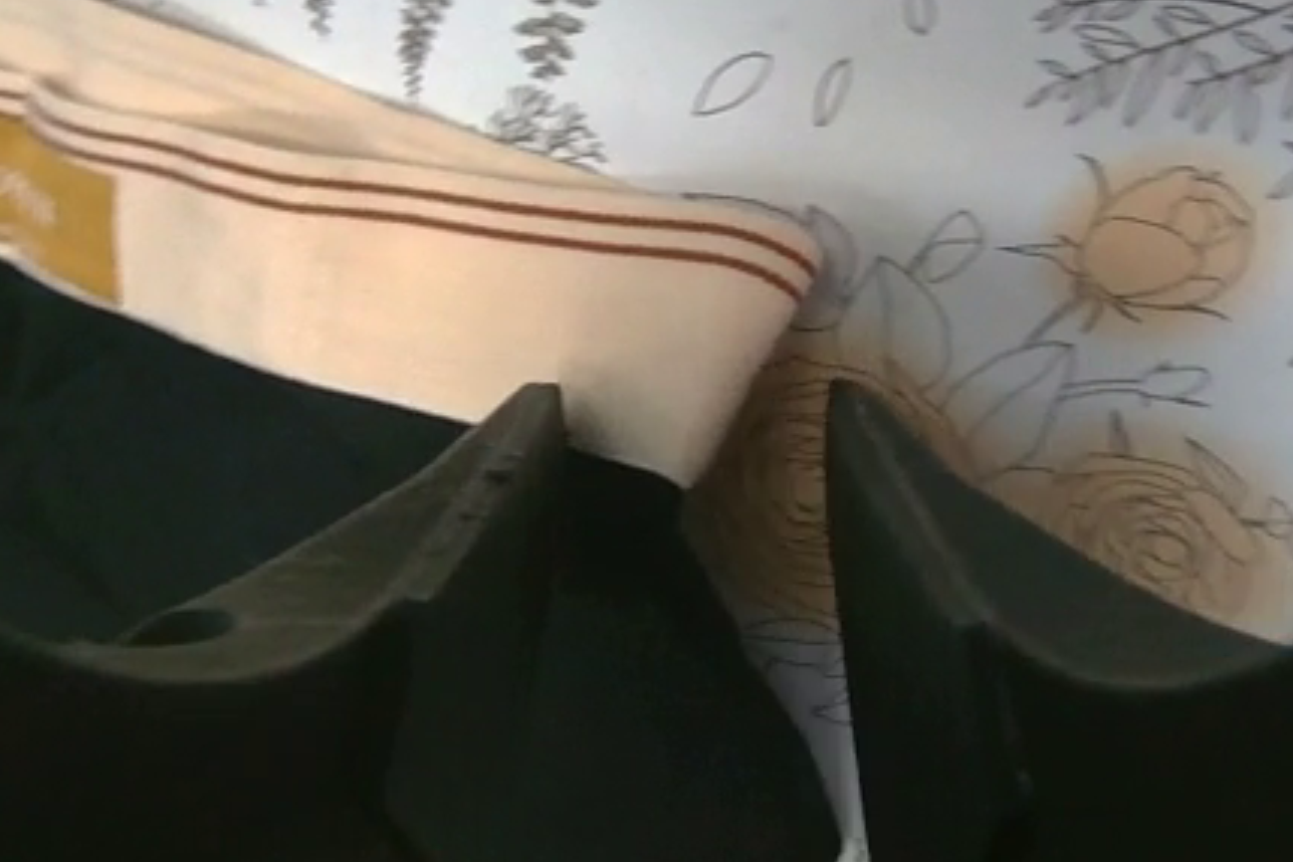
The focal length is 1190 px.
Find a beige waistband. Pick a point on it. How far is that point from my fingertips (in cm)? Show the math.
Where the fingertips would meet: pixel (692, 413), depth ≈ 14.9 cm
Beige waistband: pixel (311, 230), depth ≈ 17.5 cm
Forward = object depth − fingertip depth = 17.5 − 14.9 = 2.6 cm
Right of the fingertips ≈ -5.7 cm
Down from the fingertips ≈ -2.4 cm
Straight-line distance = √(forward² + right² + down²) = √(2.6² + (-5.7)² + (-2.4)²) = 6.7 cm
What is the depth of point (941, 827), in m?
0.082
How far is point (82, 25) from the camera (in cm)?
19.3
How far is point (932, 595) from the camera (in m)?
0.085
